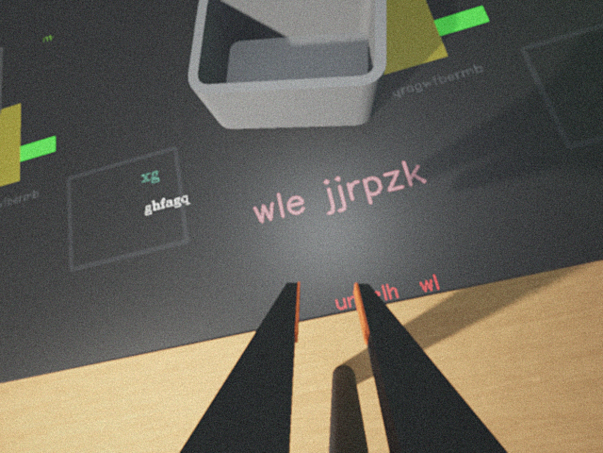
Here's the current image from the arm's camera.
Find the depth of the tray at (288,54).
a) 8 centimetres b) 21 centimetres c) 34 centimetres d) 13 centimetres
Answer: b
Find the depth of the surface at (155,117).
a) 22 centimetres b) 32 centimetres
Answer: a
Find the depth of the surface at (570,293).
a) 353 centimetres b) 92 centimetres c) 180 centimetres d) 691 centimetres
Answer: b
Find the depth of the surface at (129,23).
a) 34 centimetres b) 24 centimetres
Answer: b
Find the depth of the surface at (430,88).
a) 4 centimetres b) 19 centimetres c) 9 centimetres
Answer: b
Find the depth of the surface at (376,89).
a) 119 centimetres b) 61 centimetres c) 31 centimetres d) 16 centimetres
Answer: d
